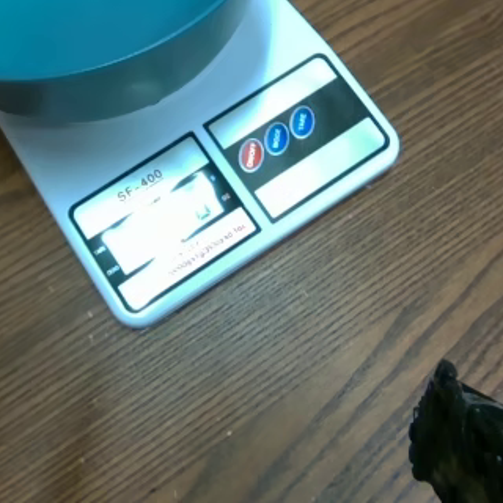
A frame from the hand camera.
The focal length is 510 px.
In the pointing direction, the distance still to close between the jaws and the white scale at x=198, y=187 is 0.14 meters.
